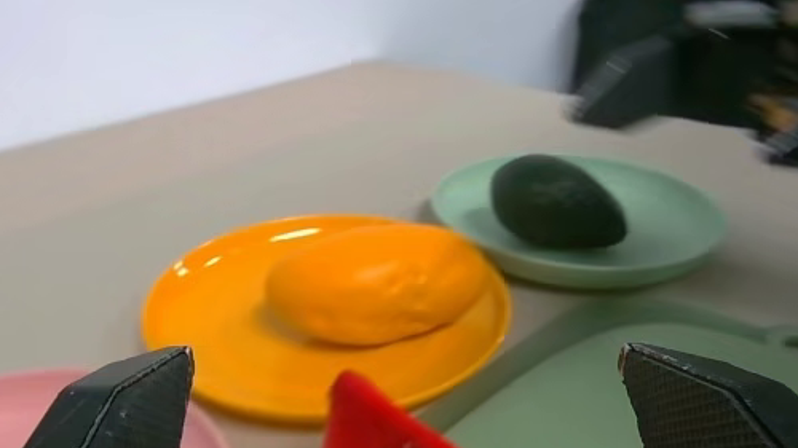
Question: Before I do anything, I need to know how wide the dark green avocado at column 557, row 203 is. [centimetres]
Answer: 7.8 centimetres

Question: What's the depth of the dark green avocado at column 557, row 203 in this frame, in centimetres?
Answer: 38.0 centimetres

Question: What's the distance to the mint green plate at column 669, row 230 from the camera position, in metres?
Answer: 0.423 metres

